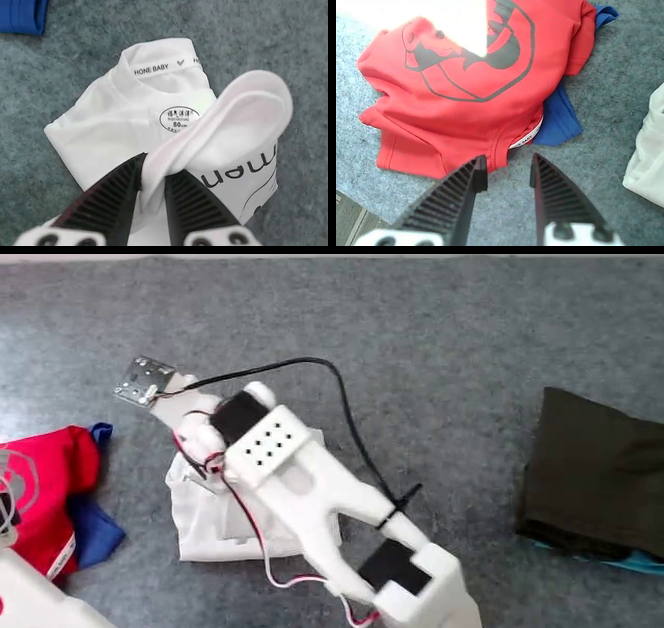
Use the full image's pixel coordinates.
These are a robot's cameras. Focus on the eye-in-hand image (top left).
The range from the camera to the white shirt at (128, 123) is 6.8 in.
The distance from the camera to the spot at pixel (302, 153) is 8.5 in.
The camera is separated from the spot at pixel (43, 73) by 7.3 in.
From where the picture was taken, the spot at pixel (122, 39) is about 7.3 in away.
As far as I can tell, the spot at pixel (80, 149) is 6.9 in from the camera.
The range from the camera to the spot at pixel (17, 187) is 7.7 in.
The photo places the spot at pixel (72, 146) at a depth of 6.9 in.
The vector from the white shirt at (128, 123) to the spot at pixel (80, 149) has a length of 1.6 in.
